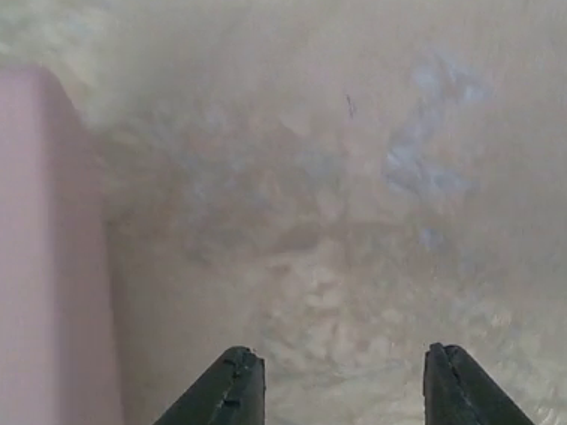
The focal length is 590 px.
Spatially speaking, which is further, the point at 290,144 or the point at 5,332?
the point at 290,144

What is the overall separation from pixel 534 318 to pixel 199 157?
129mm

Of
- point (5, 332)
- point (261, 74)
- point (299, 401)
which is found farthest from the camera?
point (261, 74)

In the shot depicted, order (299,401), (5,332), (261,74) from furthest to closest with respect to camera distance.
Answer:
(261,74) → (299,401) → (5,332)

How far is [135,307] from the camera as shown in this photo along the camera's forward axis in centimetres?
20.3

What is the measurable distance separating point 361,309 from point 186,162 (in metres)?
0.08

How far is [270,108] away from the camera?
0.21m

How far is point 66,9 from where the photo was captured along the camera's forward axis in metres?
0.23

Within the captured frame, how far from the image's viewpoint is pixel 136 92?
8.65 inches

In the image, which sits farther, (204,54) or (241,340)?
(204,54)

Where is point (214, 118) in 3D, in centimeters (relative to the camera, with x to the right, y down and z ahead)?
(-2.5, -3.4, 21.6)

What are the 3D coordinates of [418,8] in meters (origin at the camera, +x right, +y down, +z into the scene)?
(0.052, -0.079, 0.220)

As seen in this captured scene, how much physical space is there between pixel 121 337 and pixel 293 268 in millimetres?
61

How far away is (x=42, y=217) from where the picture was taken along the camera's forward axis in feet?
0.42

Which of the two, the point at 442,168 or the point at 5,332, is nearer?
the point at 5,332

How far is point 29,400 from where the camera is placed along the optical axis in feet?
0.39

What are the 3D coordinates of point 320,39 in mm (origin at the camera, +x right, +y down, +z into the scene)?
(14, -66, 219)

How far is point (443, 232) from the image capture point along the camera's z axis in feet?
0.66

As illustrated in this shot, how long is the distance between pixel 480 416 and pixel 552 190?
154 millimetres

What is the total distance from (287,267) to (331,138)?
0.05m

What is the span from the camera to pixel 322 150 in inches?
8.27

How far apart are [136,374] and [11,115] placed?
97 millimetres

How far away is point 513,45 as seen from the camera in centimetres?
21.4
